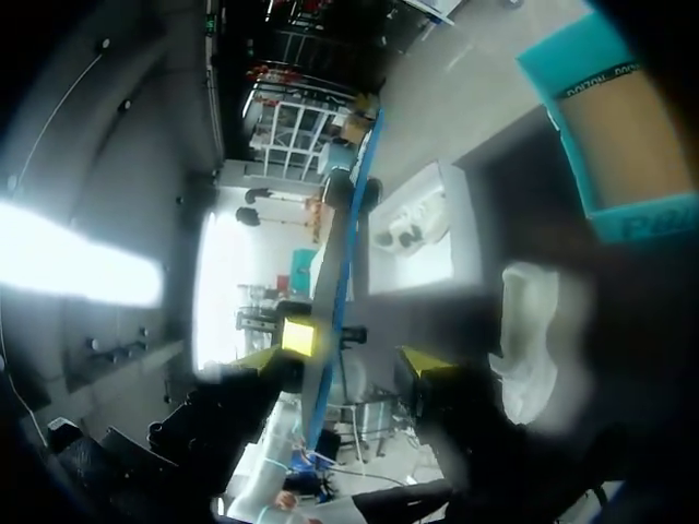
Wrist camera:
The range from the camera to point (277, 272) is 14.4 feet.
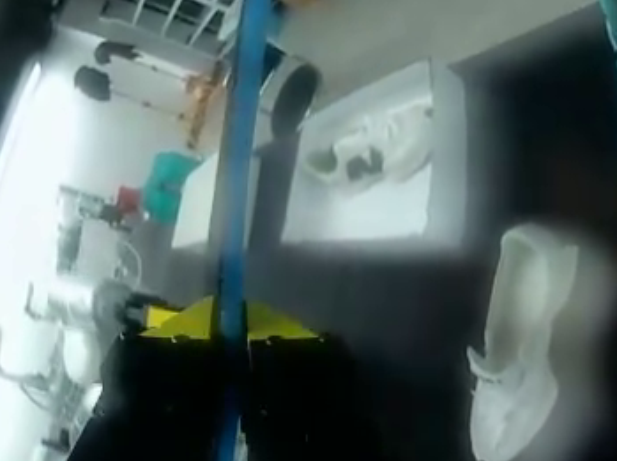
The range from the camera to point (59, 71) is 11.6 feet.
